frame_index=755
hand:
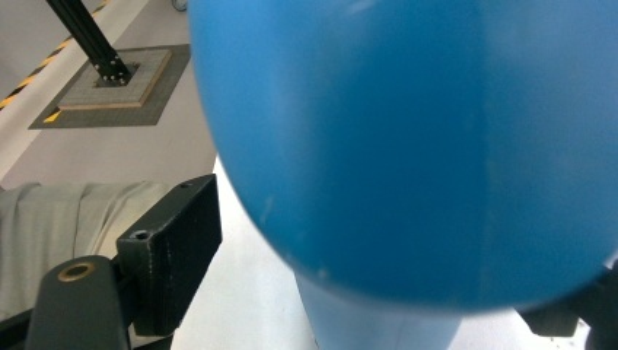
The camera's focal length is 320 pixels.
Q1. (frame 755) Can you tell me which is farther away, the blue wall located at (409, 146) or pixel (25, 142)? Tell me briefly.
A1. Pixel (25, 142) is further.

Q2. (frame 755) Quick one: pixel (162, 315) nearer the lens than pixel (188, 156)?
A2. Yep

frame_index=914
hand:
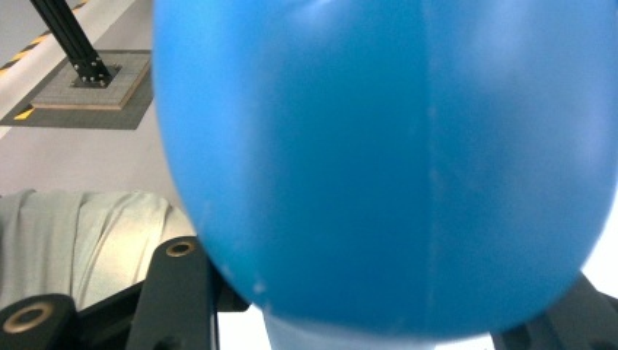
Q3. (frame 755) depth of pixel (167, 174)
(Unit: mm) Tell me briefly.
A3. Depth: 1169 millimeters.

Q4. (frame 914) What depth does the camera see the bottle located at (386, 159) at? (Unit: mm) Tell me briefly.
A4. Maybe 50 millimeters.

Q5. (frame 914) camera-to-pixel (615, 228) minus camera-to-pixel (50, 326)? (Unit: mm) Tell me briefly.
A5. Around 190 millimeters deeper.

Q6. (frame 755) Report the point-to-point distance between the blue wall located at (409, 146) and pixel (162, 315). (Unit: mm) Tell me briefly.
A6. Around 65 millimeters, point to point.

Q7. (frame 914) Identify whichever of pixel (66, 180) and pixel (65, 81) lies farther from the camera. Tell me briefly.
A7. That would be pixel (65, 81).

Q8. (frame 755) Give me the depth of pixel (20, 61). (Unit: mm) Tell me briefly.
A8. It's 1766 millimeters away.

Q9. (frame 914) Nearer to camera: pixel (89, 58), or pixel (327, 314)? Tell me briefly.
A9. Pretty sure it's pixel (327, 314).

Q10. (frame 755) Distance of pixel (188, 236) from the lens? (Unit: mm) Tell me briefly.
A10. Approximately 80 millimeters.

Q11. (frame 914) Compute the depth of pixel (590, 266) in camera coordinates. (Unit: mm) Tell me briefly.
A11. Around 231 millimeters.

